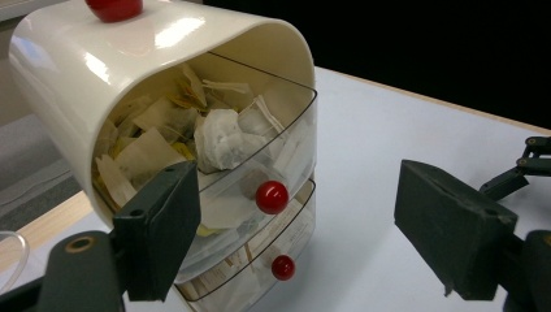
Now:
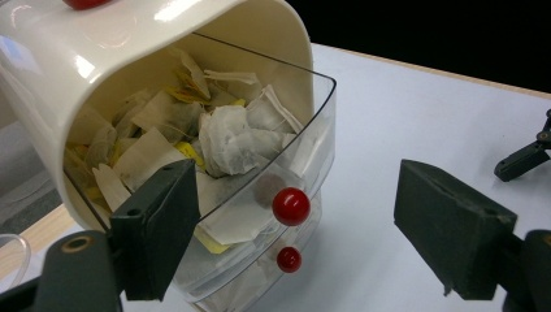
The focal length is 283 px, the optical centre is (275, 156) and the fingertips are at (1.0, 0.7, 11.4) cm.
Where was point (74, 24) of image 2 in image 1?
[102, 34]
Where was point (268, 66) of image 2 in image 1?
[260, 79]
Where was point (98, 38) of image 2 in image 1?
[124, 48]
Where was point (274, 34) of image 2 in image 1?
[281, 55]
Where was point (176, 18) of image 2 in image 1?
[194, 36]
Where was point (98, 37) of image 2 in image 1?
[123, 47]
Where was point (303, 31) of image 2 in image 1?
[308, 54]
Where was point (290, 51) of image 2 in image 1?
[294, 71]
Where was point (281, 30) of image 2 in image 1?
[288, 52]
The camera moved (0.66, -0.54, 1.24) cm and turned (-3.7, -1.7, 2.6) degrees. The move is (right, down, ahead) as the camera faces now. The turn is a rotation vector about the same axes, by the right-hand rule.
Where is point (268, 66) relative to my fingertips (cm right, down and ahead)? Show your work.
In image 1: (260, 79)
Lens distortion: small
Without the rotation = (260, 79) rotated by (3.7, 1.7, -2.6) degrees = (264, 60)
Disparity in y = 60 - 66 = -6 px, too small to triangulate
Depth ≈ 17.2 cm
Right of the camera = (x - centre x) * depth / focal length = (268 - 275) * 17.2 / 283 = -0.4 cm
Down from the camera = (y - centre y) * depth / focal length = (66 - 156) * 17.2 / 283 = -5.5 cm
Offset = (right, down, depth) - fingertips = (-0.4, -5.5, 17.2) - (1.0, 0.7, 11.4) = (-1.4, -6.2, 5.8) cm
Would closing now pinch that exact spot? no
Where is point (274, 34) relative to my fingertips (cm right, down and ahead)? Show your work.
In image 1: (281, 55)
Lens distortion: small, but the point shifts too little to triangulate reliably
Depth ≈ 14.8 cm
Right of the camera = (x - centre x) * depth / focal length = (274 - 275) * 14.8 / 283 = -0.1 cm
Down from the camera = (y - centre y) * depth / focal length = (34 - 156) * 14.8 / 283 = -6.4 cm
Offset = (right, down, depth) - fingertips = (-0.1, -6.4, 14.8) - (1.0, 0.7, 11.4) = (-1.1, -7.1, 3.4) cm
Would closing now pinch that exact spot? no
